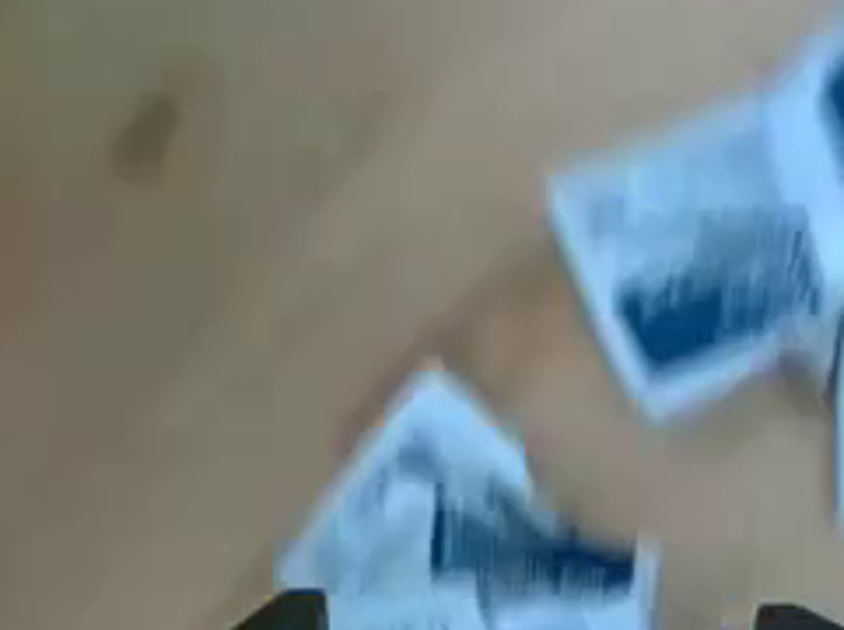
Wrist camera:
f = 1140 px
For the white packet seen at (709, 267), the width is 4 centimetres.
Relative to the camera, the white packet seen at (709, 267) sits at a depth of 21 centimetres.
